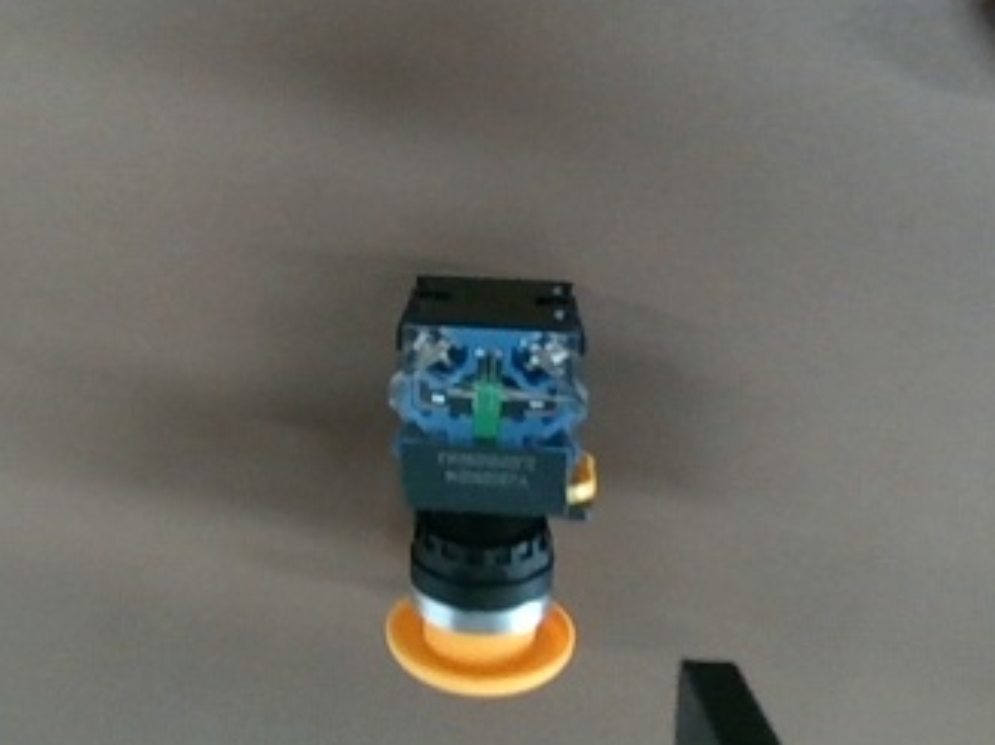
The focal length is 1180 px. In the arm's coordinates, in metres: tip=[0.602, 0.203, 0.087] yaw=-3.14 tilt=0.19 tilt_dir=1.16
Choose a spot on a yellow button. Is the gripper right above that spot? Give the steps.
Yellow button: pixel (488, 469)
Where the gripper would land: (384, 474)
Offset right in the picture ≈ 0.020 m
Offset up in the picture ≈ 0.002 m
Picture right, in the arm's axes = (cos(yaw), sin(yaw)) = (cos(-3.14), sin(-3.14)) = (-1.000, -0.002)
Picture up, in the arm's axes = (-sin(yaw), cos(yaw)) = (0.002, -1.000)
Move = offset right × picture right + offset up × picture up = 0.020 × (-1.000, -0.002) + 0.002 × (0.002, -1.000) = (-0.020, -0.002) m
New position = tip + move = (0.602, 0.203) + (-0.020, -0.002) = (0.582, 0.201) m
Distance to move = √((-0.020)² + (-0.002)²) = 0.02010 m
Lined up (within 0.02 m)? 0.02010 ≥ 0.02, so no
